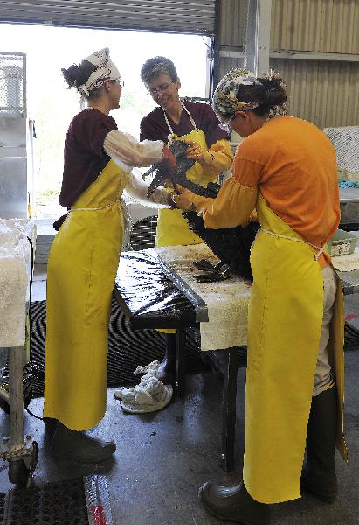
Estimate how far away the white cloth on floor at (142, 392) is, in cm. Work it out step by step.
Edges: (123, 411), (171, 385)
Physical span ≈ 30.2 cm
Apparent span = √((171 − 123)² + (411 − 385)²) = 55 px
Focal length ≈ 510 px
Depth = focal length × physical span ÷ apparent span = 510 × 30.2 ÷ 55 = 280.0 cm
